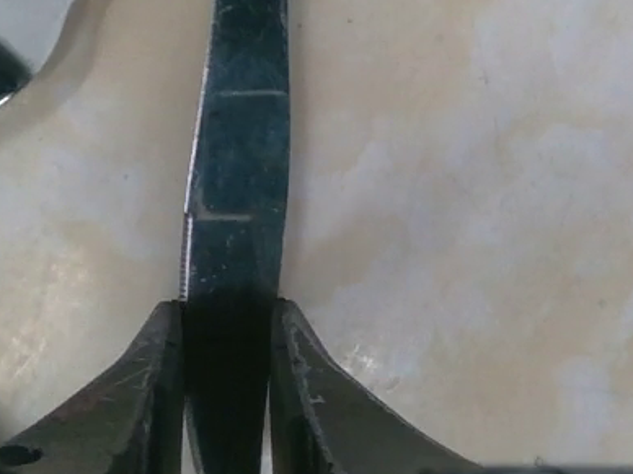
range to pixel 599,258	0.165 m
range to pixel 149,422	0.083 m
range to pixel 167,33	0.138 m
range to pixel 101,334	0.146 m
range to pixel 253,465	0.143 m
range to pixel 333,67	0.146 m
